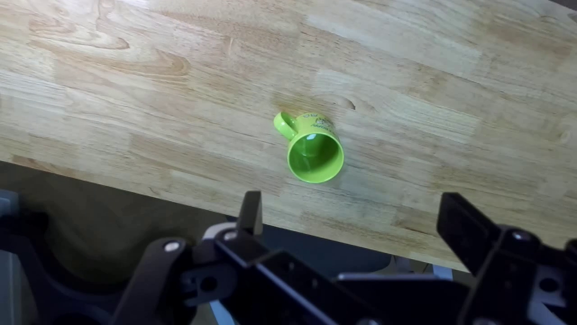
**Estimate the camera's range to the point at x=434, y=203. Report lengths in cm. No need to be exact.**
65 cm.

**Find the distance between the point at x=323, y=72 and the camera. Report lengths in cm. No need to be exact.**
53 cm.

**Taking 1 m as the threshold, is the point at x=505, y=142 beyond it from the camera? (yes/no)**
No.

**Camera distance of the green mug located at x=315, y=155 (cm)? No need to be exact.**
58 cm.

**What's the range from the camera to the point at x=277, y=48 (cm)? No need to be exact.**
51 cm.

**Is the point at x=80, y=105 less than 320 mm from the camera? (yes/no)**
No.

